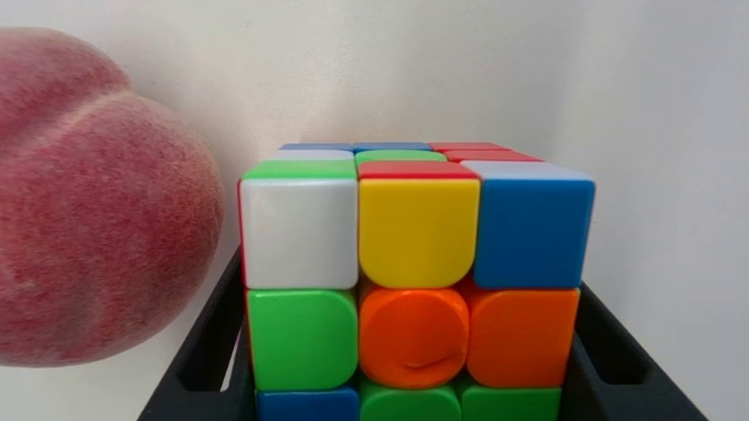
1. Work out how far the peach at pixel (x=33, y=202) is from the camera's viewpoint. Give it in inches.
3.2 inches
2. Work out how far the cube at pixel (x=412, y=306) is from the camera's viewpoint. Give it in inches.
3.3 inches
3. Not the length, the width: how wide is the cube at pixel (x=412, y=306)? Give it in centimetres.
2.0 centimetres
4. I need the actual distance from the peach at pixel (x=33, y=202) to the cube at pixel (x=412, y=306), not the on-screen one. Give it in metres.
0.067 metres
